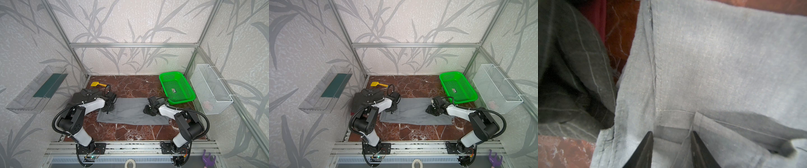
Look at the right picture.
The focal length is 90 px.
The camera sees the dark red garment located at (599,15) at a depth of 9.2cm.
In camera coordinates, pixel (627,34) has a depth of 10.0cm.
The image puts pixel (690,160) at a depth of 8.5cm.
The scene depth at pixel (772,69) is 7.6cm.
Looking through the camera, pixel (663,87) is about 8.8cm away.
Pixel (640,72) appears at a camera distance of 8.9cm.
